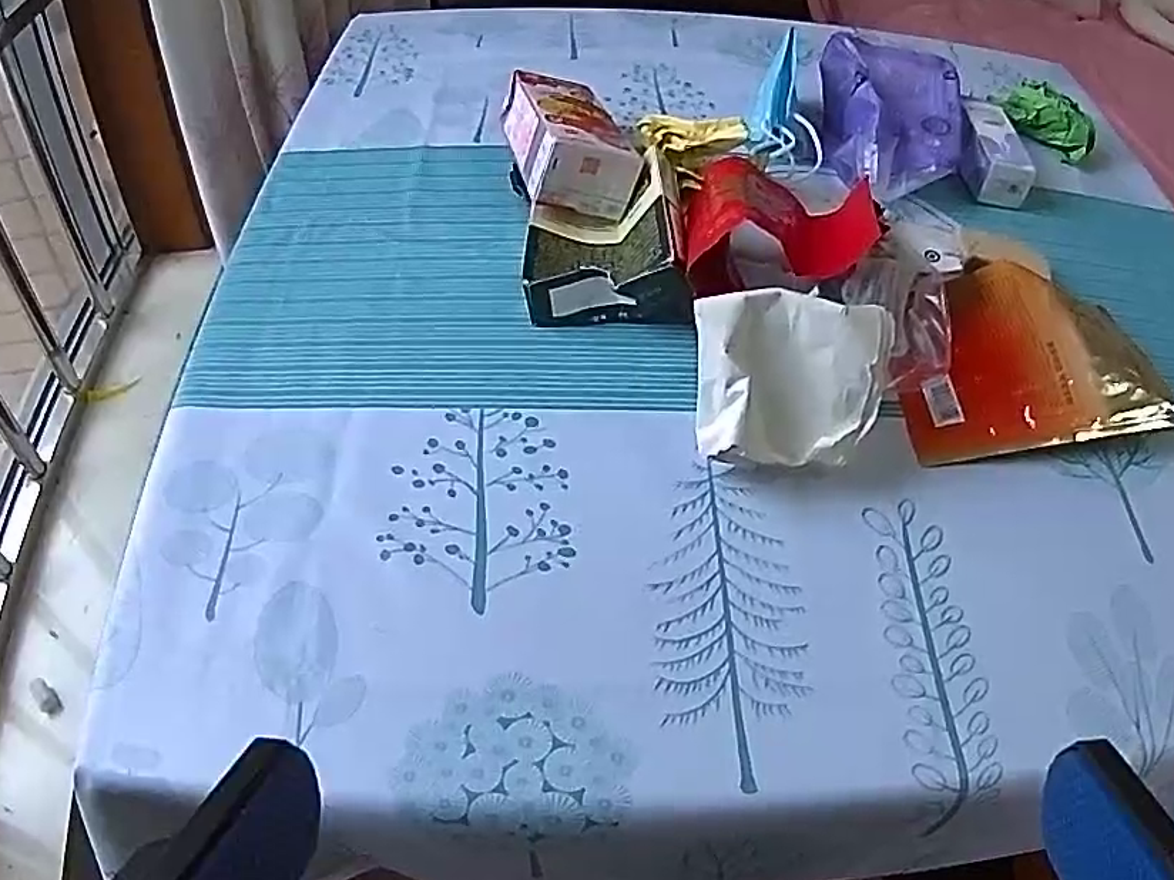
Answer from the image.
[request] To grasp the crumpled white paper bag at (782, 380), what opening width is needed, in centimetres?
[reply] 7.8
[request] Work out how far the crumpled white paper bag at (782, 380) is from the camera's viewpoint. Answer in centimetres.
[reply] 36.5
